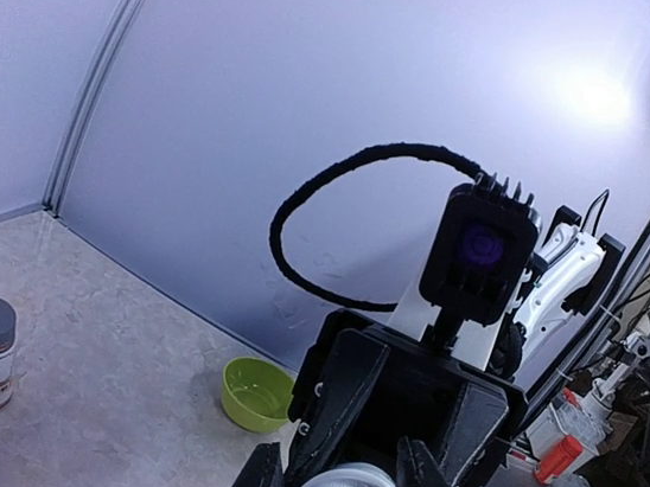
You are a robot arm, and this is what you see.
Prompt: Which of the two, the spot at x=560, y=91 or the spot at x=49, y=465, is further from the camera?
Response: spot at x=560, y=91

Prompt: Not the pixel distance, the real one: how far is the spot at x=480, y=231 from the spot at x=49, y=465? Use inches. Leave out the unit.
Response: 16.2

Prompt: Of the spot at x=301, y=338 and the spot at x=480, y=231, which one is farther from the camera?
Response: spot at x=301, y=338

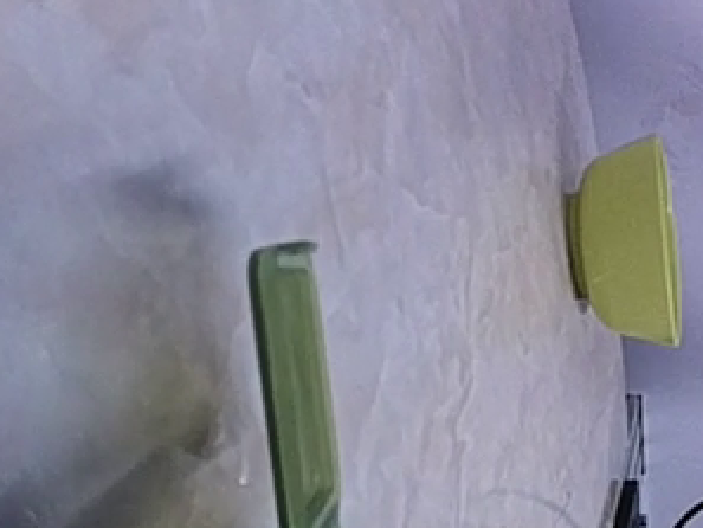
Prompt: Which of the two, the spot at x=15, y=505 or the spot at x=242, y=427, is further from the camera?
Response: spot at x=242, y=427

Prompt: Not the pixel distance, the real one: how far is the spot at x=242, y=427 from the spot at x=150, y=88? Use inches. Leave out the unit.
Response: 2.3

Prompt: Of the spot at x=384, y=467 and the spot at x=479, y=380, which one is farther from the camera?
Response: spot at x=479, y=380

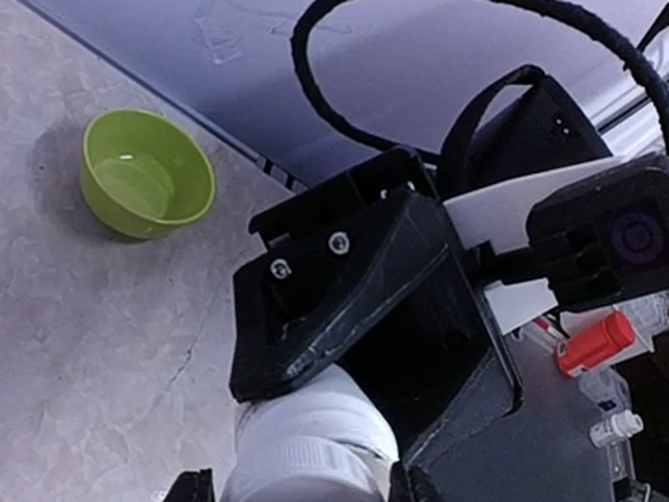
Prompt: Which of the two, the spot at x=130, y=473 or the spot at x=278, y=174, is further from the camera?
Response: spot at x=278, y=174

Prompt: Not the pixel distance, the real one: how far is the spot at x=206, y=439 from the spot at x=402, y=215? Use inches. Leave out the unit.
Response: 11.8

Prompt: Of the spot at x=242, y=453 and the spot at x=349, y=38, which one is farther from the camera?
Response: spot at x=349, y=38

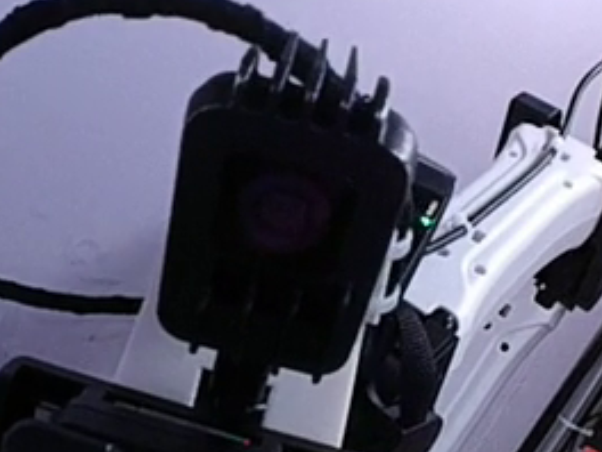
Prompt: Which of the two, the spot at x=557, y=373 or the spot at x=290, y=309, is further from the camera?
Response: spot at x=557, y=373

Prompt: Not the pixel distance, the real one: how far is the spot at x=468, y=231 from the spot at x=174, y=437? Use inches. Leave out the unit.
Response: 9.3

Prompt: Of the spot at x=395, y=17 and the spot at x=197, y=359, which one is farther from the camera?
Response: spot at x=395, y=17

